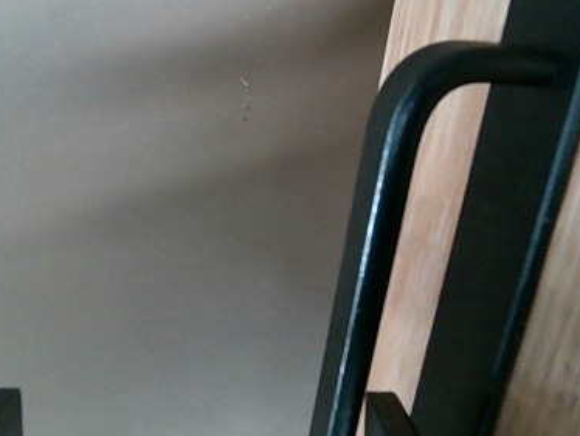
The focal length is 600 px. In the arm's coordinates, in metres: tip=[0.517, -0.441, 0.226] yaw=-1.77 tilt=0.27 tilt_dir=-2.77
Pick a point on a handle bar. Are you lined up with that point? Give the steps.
Handle bar: at (360, 312)
Where the gripper would land: (156, 126)
Offset right in the picture ~ 0.036 m
Offset up in the picture ~ 0.036 m (measured in the arm's xy plane; from this camera angle, the point appears below the landing spot)
Picture right, in the arm's axes = (cos(yaw), sin(yaw)) = (cos(-1.77), sin(-1.77)) = (-0.198, -0.980)
Picture up, in the arm's axes = (-sin(yaw), cos(yaw)) = (0.980, -0.198)
Move = offset right * picture right + offset up * picture up = 0.036 * (-0.198, -0.980) + 0.036 * (0.980, -0.198) = (0.028, -0.042) m
Goal = tip + move = (0.517, -0.441) + (0.028, -0.042) = (0.545, -0.483) m
Length of the move = sqrt(0.028**2 + (-0.042)**2) = 0.050 m
Lined up (within 0.02 m)? 0.050 >= 0.02, so no
